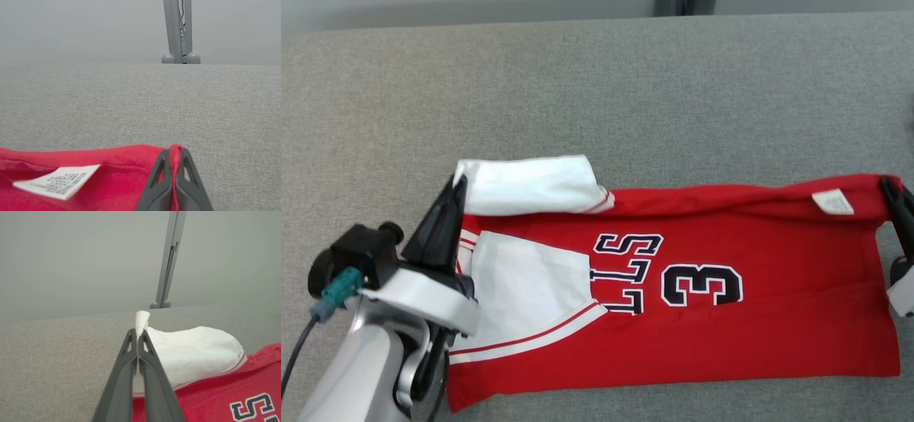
At what distance from the camera does the point at [202, 122] appear? 21.8 centimeters
What is the depth value of the point at [30, 111]? 29.2 centimeters
Checking: how far is the point at [150, 16] from my camera right now? 59.1 centimeters
From the point at [98, 19], how far is the point at [149, 130]? 51.0 centimeters
